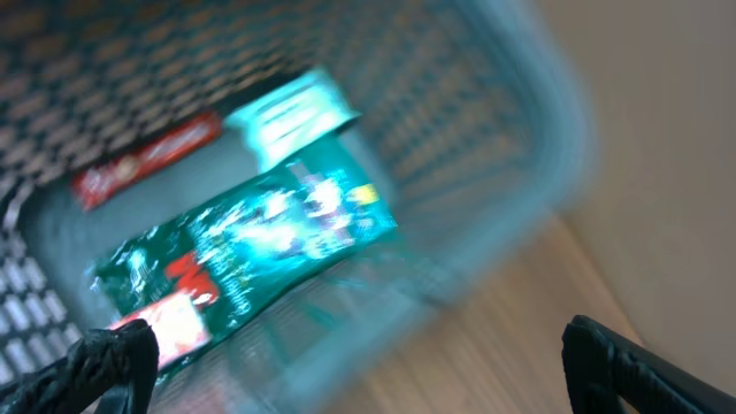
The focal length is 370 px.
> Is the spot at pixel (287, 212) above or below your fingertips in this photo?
Above.
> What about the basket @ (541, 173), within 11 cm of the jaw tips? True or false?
False.
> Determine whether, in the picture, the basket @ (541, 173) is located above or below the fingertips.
Above.
